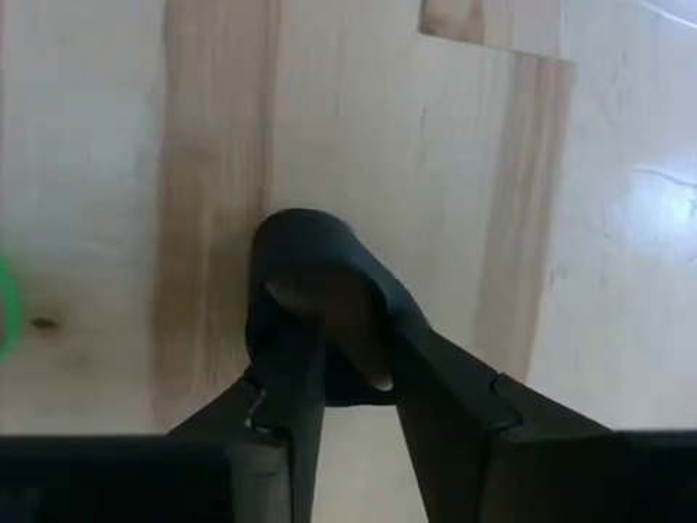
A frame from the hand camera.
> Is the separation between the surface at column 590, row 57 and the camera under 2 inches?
no
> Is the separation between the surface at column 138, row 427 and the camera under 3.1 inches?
no
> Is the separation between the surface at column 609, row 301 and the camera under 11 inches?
yes
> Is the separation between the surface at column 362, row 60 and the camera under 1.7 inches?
no
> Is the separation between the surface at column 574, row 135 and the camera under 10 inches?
yes
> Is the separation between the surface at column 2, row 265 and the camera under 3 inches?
no
